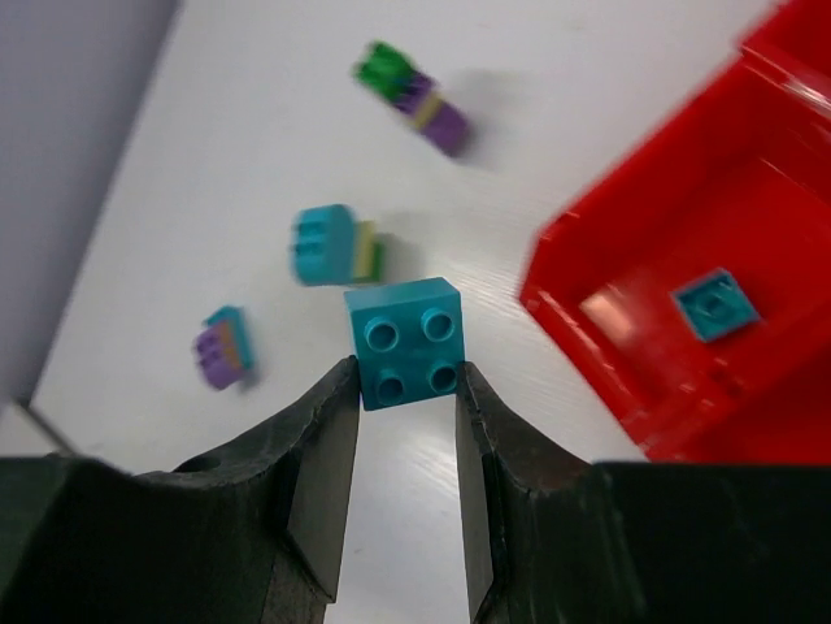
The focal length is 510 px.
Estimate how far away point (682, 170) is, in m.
0.29
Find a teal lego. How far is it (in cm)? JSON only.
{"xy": [714, 306], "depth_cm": 28.7}
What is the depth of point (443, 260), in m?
0.40
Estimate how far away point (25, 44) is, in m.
0.61
